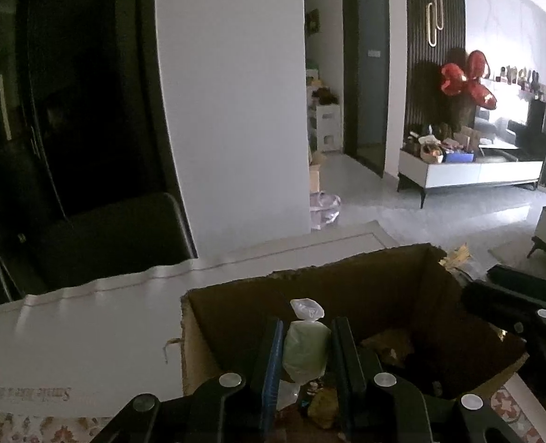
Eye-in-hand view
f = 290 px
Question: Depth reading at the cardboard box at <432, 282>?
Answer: 0.249 m

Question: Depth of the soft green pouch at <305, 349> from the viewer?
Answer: 0.108 m

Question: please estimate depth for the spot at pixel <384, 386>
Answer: 0.068 m

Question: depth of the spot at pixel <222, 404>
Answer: 0.064 m

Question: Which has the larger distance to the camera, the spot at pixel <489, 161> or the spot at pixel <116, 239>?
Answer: The spot at pixel <489, 161>

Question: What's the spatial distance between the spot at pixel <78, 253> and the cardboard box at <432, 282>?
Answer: 0.638 m

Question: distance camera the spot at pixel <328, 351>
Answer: 0.107 m

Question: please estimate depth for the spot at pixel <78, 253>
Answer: 0.516 m

